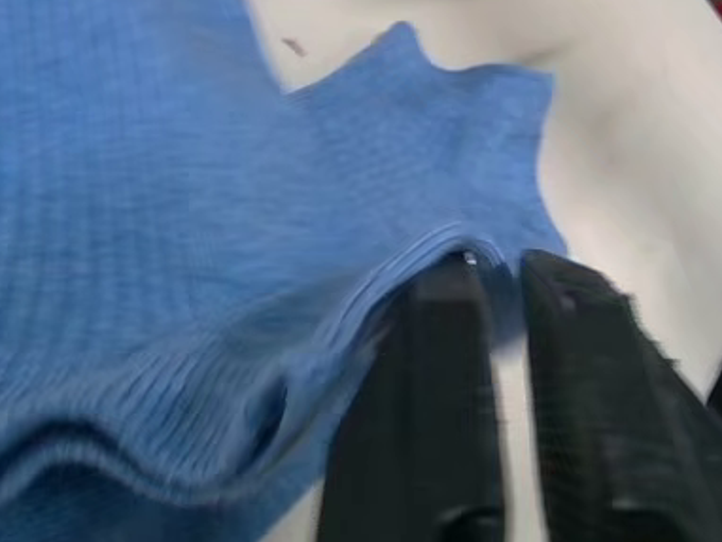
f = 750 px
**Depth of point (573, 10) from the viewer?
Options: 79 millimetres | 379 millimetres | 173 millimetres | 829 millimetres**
379 millimetres

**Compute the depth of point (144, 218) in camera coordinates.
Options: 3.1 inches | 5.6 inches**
5.6 inches

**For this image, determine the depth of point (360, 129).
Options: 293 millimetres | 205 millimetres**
205 millimetres

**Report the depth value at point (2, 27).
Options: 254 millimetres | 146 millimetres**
146 millimetres

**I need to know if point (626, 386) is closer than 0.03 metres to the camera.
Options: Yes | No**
No

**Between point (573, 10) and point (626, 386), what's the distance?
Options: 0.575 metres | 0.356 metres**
0.356 metres

